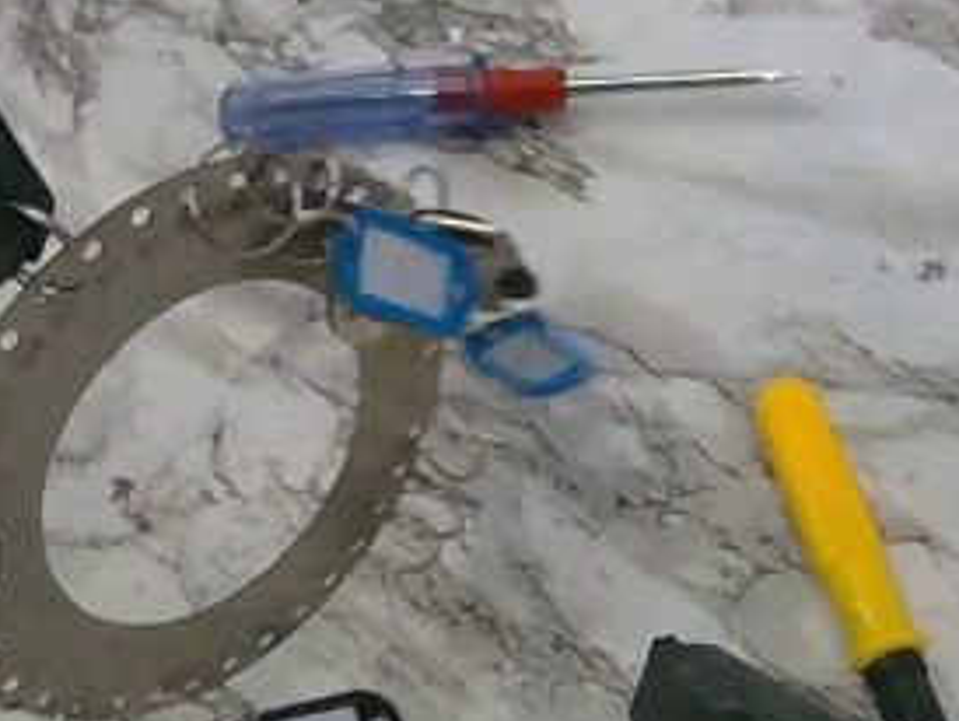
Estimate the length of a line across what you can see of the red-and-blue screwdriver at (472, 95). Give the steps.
Actual size ~ 17.1 cm
Edges: (221, 120), (737, 70)
Apparent size = sqrt((737 - 221)**2 + (120 - 70)**2) = 518 px
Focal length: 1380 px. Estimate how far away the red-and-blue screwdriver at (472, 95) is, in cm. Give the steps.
Distance from the camera = focal length * actual size / apparent size = 1380 * 17.1 / 518 = 45.6 cm
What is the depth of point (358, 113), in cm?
45.7
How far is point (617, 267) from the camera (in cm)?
40.9
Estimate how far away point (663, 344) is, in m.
0.392
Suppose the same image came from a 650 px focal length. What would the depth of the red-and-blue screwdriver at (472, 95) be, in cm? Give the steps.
Distance from the camera = focal length * actual size / apparent size = 650 * 17.1 / 518 = 21.5 cm
